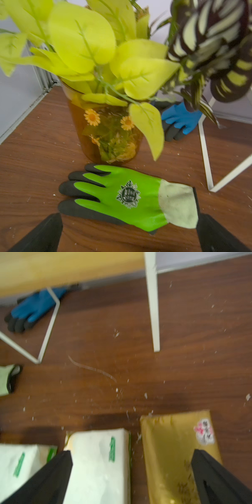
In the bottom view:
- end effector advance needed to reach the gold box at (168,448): 4 centimeters
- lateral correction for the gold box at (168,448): right
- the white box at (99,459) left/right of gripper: left
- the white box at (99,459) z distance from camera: 18 centimeters
